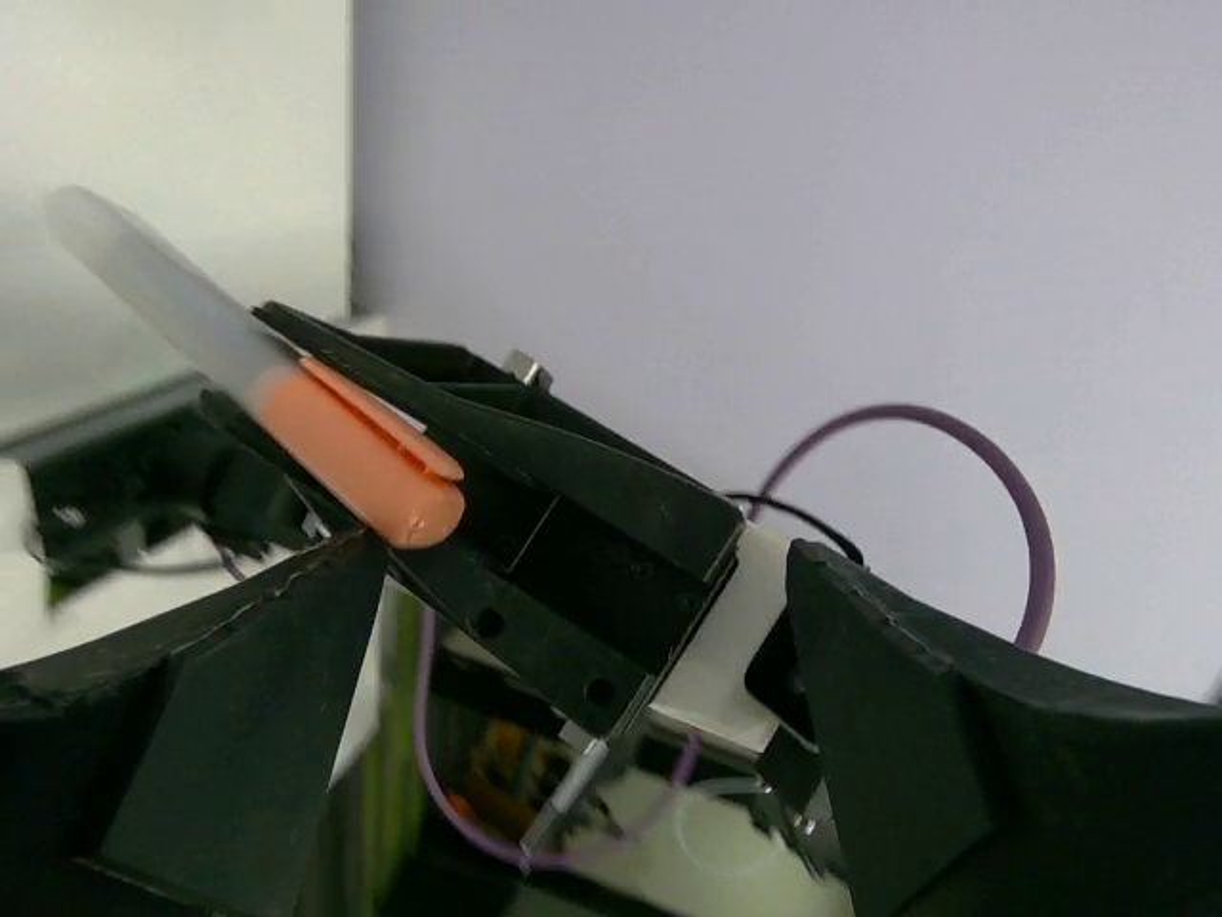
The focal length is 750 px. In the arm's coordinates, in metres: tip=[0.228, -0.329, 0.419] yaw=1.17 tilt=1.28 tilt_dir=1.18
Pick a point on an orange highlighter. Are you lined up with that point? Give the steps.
Orange highlighter: at (392, 476)
Spot straight below the gripper: (454, 516)
Error right in the picture ≈ -0.002 m
Error up in the picture ≈ 0.012 m
Picture right, in the arm's axes = (cos(yaw), sin(yaw)) = (cos(1.17), sin(1.17)) = (0.390, 0.921)
Picture up, in the arm's axes = (-sin(yaw), cos(yaw)) = (-0.921, 0.390)
Move = error right * picture right + error up * picture up = -0.002 * (0.390, 0.921) + 0.012 * (-0.921, 0.390) = (-0.012, 0.003) m
Target = tip + move = (0.228, -0.329) + (-0.012, 0.003) = (0.216, -0.326) m
Distance to move = sqrt((-0.012)^2 + 0.003^2) = 0.012 m
Lined up (within 0.02 m)? 0.012 < 0.02, so yes
